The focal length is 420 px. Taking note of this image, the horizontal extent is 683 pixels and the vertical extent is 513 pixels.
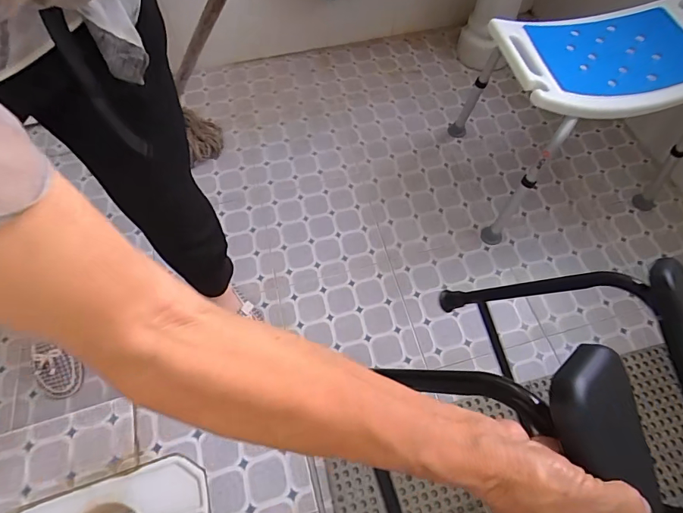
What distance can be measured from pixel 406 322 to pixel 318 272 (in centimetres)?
26.5

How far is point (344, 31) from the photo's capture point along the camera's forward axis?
5.291 feet

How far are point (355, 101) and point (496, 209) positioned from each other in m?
0.609

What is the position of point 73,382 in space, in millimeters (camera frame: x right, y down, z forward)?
(-576, 269, 964)

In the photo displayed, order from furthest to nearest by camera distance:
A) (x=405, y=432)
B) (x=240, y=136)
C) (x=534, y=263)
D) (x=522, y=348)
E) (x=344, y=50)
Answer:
(x=344, y=50) > (x=240, y=136) > (x=534, y=263) > (x=522, y=348) > (x=405, y=432)

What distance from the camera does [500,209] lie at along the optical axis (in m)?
1.182

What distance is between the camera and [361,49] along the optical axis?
158.2 cm

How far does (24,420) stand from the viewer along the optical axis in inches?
38.14

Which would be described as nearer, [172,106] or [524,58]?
[172,106]

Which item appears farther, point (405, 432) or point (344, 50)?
point (344, 50)

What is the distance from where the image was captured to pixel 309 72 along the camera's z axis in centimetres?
152.9

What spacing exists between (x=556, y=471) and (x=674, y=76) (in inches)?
39.95

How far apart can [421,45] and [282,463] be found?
4.959 ft

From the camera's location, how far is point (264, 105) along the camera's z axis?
142.9 centimetres

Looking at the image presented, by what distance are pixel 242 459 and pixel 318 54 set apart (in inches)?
53.75

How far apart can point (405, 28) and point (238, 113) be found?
78.4 cm

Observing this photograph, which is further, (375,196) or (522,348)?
(375,196)

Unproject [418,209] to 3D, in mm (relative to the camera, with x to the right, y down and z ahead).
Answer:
(225, -138, 1204)

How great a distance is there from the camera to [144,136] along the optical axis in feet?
1.802

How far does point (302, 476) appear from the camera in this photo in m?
0.798

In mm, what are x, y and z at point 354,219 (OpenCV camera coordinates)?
(38, -107, 1204)

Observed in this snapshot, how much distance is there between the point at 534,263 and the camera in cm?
111.0

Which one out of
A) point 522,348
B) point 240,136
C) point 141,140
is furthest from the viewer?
point 240,136
